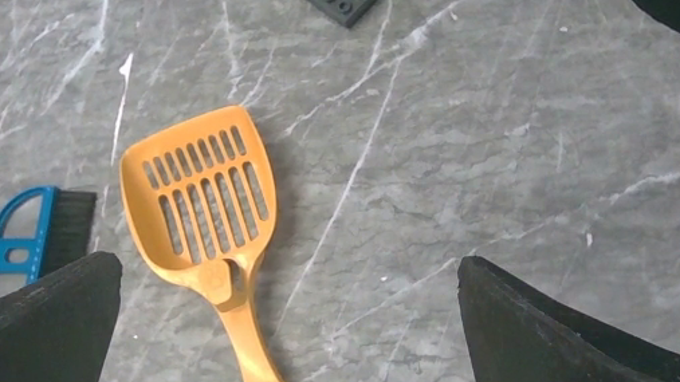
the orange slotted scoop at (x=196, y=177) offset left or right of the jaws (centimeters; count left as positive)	+8
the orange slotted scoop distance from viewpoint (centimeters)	42
